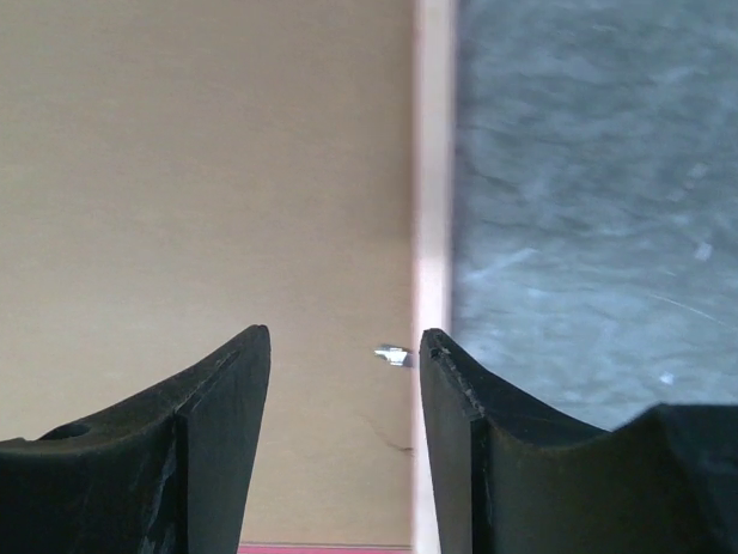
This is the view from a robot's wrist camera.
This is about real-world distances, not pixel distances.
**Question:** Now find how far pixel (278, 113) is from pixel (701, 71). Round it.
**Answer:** 8 inches

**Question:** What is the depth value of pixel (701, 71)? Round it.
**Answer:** 9 inches

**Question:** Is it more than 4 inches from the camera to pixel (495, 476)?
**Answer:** no

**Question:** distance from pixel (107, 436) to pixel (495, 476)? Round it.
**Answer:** 2 inches

